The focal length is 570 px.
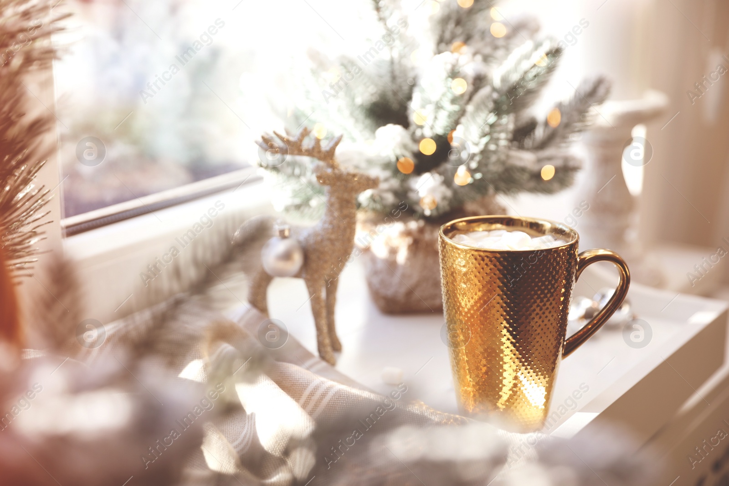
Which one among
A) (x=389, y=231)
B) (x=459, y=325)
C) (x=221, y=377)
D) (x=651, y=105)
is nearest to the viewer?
(x=221, y=377)

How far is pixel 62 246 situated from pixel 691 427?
683mm

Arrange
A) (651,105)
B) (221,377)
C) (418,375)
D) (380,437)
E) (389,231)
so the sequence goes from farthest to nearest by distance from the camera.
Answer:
1. (651,105)
2. (389,231)
3. (418,375)
4. (380,437)
5. (221,377)

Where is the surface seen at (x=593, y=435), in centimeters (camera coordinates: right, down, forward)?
(10, 8, 25)

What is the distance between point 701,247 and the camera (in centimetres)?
185

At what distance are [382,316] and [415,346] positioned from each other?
0.33 feet

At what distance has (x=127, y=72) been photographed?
30.1 inches

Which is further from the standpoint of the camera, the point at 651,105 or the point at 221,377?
the point at 651,105

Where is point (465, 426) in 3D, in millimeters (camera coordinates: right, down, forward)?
(52, 95, 292)

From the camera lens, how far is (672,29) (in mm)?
1624

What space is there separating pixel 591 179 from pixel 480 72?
0.94 meters

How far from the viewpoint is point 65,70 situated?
2.30 ft

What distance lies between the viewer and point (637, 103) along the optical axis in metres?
1.38

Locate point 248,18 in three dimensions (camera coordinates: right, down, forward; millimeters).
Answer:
(-198, -381, 961)

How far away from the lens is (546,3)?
1.48 meters

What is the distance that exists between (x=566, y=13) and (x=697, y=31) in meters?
0.54

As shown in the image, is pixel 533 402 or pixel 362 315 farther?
pixel 362 315

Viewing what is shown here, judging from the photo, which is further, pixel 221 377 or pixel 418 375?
pixel 418 375

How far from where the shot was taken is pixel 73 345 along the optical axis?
217mm

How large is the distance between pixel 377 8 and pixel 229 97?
0.37 metres

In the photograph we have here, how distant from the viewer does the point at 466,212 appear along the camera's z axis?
0.75 metres

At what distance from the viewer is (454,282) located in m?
0.47

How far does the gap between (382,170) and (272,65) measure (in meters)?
0.44
